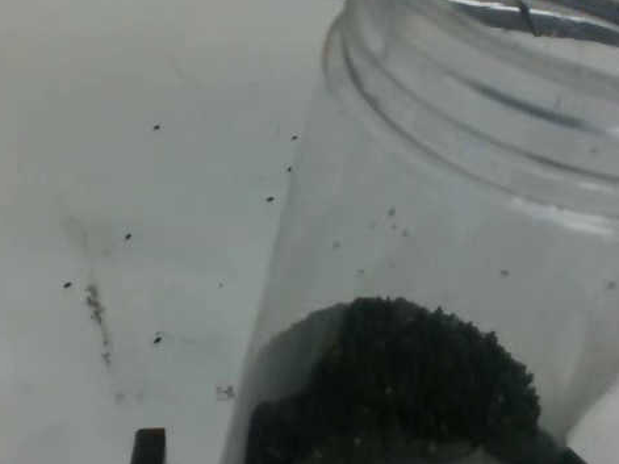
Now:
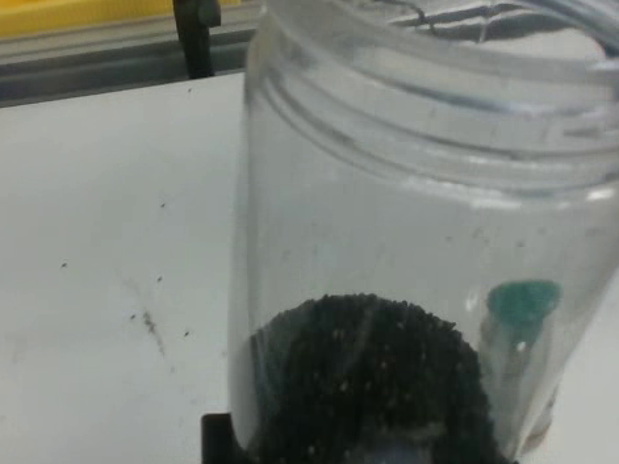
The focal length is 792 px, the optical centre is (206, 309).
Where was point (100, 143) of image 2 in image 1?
[74, 21]
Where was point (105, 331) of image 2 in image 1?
[11, 298]
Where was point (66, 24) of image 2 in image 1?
out of view
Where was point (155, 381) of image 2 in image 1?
[82, 412]
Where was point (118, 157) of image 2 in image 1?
[98, 45]
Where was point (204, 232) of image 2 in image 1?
[213, 185]
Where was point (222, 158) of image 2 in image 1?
[257, 91]
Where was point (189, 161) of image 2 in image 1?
[207, 81]
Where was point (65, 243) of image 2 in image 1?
out of view
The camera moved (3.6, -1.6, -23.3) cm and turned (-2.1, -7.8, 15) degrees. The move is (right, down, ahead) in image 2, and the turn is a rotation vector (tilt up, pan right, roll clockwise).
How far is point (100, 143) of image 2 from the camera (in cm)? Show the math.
In image 1: (74, 21)
Lens distortion: small
Corrected for the turn = (74, 21) rotated by (2.1, 7.8, -15) degrees = (108, 24)
Disparity in y = 24 − 143 = -119 px
Pixels from centre = 24 − 309 = -285 px
Depth = (focal length × move down − pixels from centre × move ahead) ÷ disparity = (792 × (-1.6) − (-285) × (-23.3)) ÷ (-119) = (-1267.2 − 6640.5) ÷ (-119) = -7907.7 ÷ (-119) = 66.5 cm
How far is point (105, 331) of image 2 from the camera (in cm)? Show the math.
In image 1: (11, 298)
Lens distortion: small
Corrected for the turn = (11, 298) rotated by (2.1, 7.8, -15) degrees = (121, 306)
Disparity in y = 306 − 331 = -25 px
Pixels from centre = 306 − 309 = -3 px
Depth = (focal length × move down − pixels from centre × move ahead) ÷ disparity = (792 × (-1.6) − (-3) × (-23.3)) ÷ (-25) = (-1267.2 − 69.9) ÷ (-25) = -1337.1 ÷ (-25) = 53.5 cm
